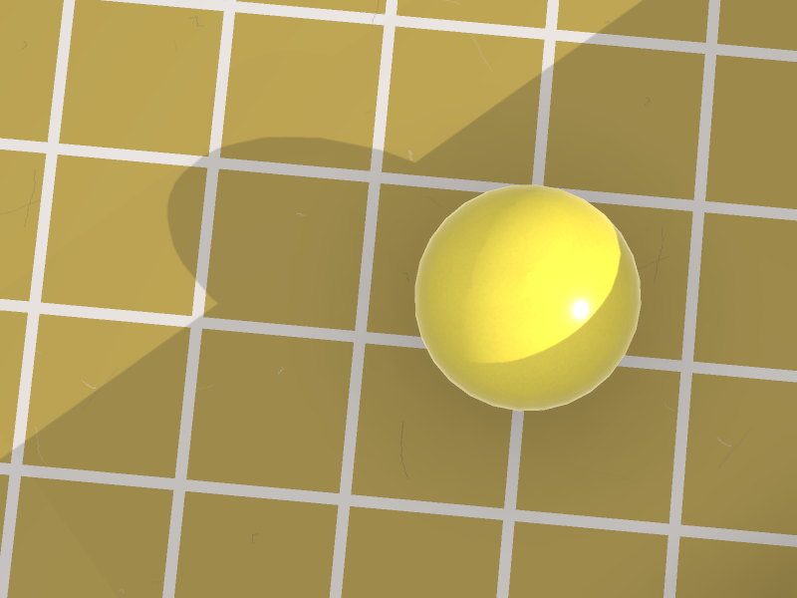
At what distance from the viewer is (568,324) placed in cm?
71.8

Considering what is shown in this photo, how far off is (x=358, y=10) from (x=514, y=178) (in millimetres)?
61

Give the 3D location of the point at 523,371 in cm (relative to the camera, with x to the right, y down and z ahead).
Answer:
(3.0, 1.8, 72.2)

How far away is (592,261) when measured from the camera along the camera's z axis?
72.1 centimetres

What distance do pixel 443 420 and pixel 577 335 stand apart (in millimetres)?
62

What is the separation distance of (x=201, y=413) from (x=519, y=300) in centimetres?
10.0

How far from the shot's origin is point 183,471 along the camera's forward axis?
0.77 metres

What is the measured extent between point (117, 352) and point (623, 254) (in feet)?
0.45

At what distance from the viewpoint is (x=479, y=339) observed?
72.0cm

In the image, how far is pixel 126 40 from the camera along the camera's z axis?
2.574 feet

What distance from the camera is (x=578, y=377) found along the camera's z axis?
72.7 cm

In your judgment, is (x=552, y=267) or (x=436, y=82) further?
(x=436, y=82)

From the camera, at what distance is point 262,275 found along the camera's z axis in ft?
2.54

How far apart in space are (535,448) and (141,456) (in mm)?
102

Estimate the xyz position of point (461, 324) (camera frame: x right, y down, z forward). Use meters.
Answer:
(0.015, 0.006, 0.722)

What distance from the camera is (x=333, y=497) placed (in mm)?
764

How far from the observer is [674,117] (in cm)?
78.1

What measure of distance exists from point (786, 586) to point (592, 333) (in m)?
0.09

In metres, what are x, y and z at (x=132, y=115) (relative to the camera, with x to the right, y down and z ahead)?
(-0.070, -0.048, 0.781)

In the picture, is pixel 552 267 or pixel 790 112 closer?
pixel 552 267
